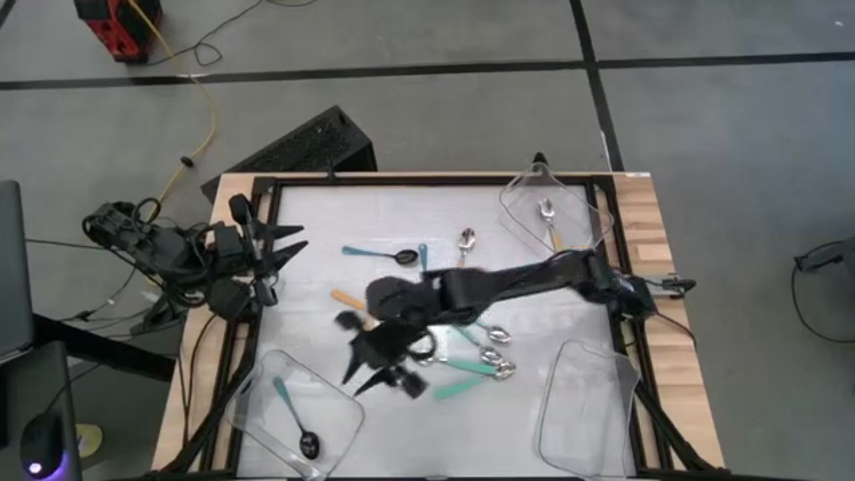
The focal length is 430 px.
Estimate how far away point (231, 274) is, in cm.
66.8
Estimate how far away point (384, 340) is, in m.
0.619
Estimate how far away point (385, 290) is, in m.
0.589
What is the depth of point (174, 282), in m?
0.648
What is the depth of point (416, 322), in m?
0.643
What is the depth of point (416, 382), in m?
0.637
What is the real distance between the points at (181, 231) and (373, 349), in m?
0.361
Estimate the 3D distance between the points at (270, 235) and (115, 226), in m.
0.278
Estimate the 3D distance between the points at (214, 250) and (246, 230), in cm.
5.6
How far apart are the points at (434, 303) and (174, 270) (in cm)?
37.0
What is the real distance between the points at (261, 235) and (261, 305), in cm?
11.4
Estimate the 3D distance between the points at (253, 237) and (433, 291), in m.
0.308
